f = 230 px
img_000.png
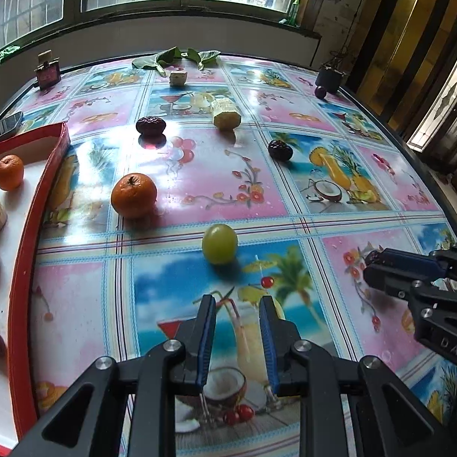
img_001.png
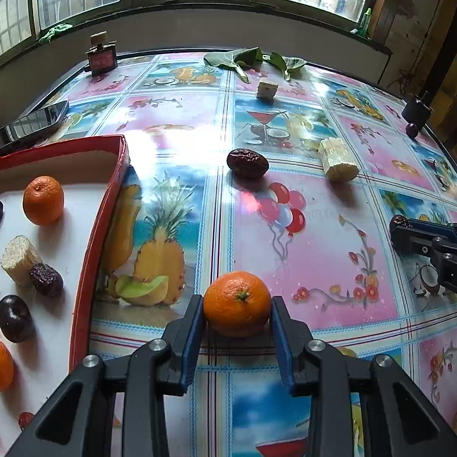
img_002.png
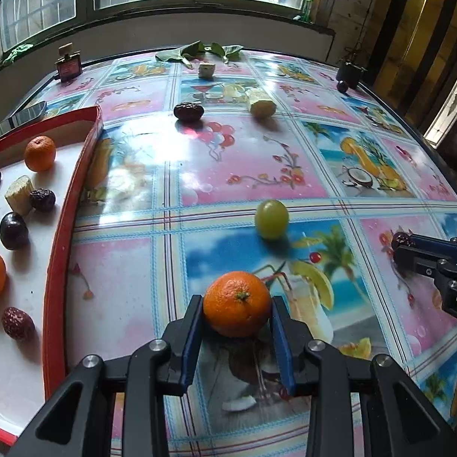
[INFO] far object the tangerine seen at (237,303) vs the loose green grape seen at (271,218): The loose green grape
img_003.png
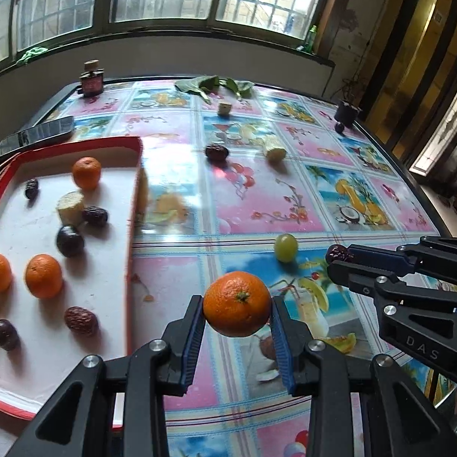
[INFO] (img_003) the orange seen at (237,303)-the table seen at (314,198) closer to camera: The orange
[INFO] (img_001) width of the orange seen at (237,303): 3 cm
